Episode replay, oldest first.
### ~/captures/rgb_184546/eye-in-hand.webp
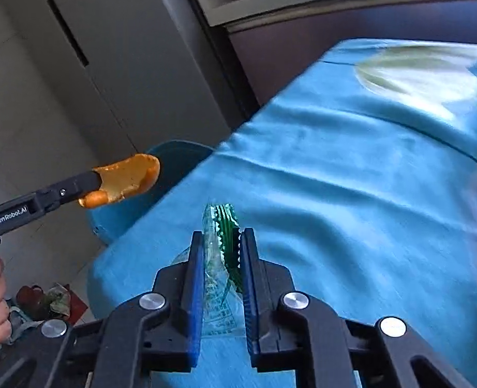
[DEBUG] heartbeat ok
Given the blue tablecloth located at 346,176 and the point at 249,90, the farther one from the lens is the point at 249,90.
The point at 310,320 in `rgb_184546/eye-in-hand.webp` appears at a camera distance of 71mm.
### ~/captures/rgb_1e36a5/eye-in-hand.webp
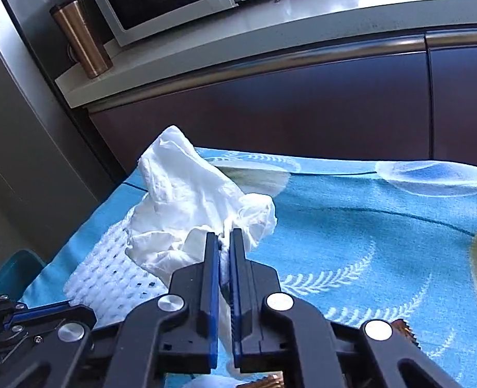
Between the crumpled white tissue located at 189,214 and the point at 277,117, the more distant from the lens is the point at 277,117.
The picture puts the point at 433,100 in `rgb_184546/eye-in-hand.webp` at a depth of 250mm.
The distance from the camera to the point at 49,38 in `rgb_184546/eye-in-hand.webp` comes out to 944mm.
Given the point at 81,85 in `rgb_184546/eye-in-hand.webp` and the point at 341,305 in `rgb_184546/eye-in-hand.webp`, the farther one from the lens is the point at 81,85 in `rgb_184546/eye-in-hand.webp`.
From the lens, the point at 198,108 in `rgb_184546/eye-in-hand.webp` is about 830mm away.
